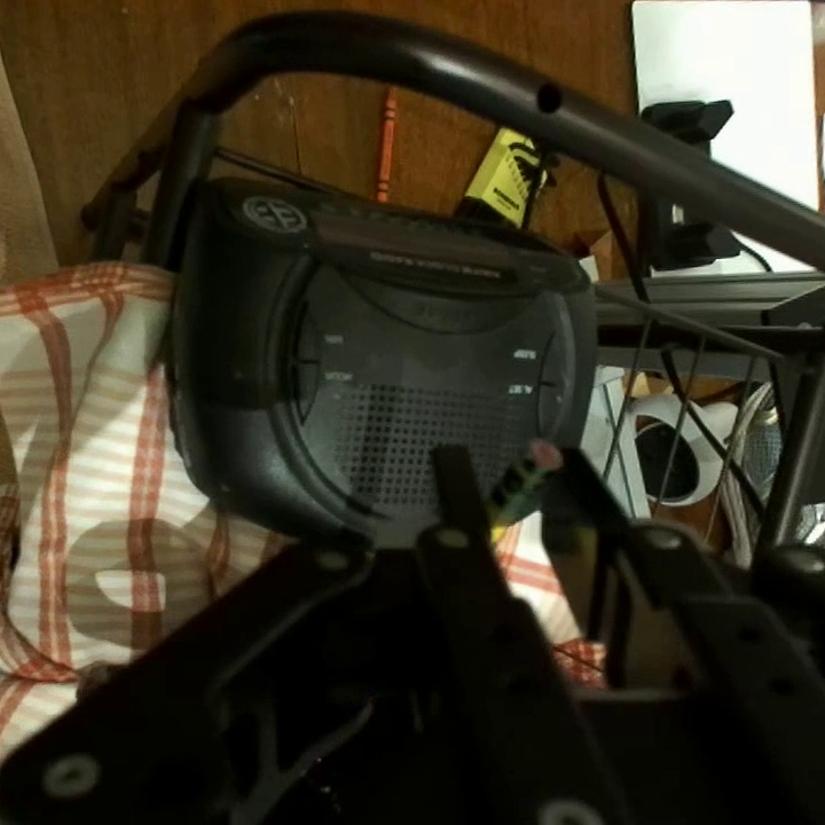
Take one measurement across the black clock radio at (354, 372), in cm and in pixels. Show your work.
Real size ≈ 13.3 cm
Endpoints: (170, 340), (586, 413)
Size in the image = √((586 - 170)² + (413 - 340)²) = 422 px
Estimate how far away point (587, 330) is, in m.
0.272
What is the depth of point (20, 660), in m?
0.250
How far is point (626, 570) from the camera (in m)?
0.126
